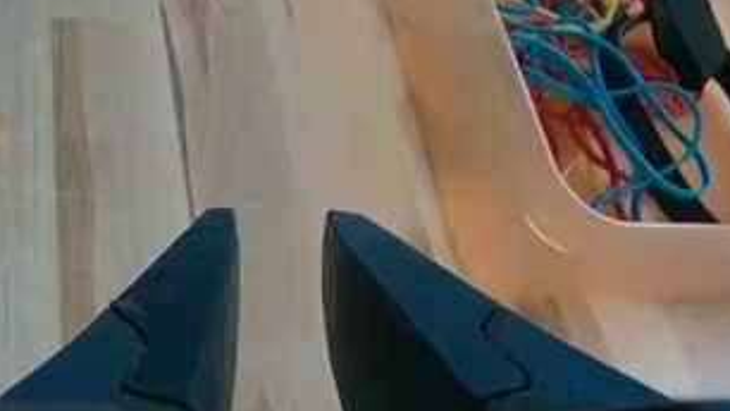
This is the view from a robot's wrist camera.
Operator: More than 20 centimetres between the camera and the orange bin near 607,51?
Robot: yes
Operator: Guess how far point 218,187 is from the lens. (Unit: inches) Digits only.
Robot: 10
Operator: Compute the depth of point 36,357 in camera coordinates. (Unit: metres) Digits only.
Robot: 0.21
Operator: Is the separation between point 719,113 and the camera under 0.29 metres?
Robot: no
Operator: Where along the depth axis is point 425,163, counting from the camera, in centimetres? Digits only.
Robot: 31
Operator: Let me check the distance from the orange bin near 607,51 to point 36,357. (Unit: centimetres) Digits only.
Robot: 25
